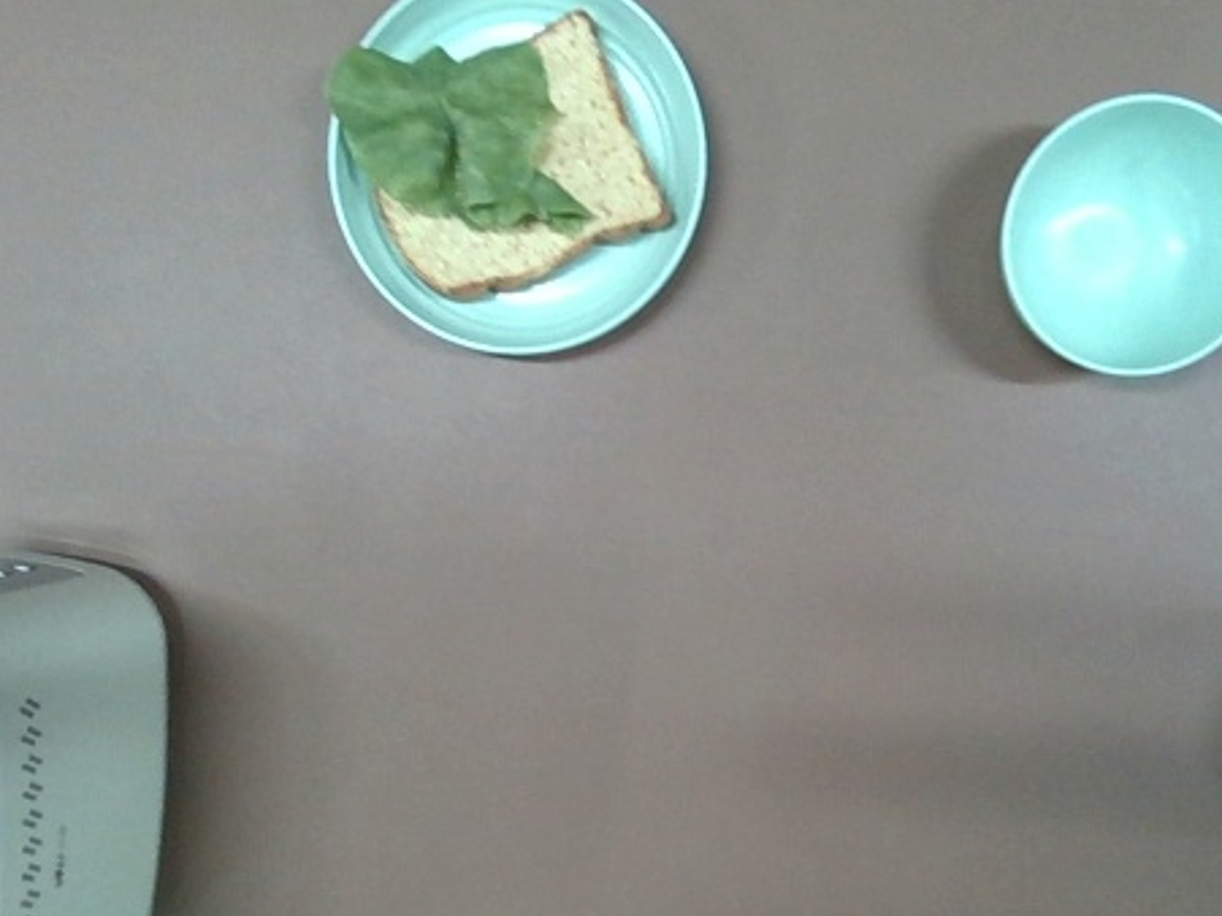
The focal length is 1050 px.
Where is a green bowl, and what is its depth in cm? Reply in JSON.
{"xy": [1142, 212], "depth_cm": 55.3}
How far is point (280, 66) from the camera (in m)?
0.569
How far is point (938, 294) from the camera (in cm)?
57.5
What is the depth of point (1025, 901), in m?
0.622
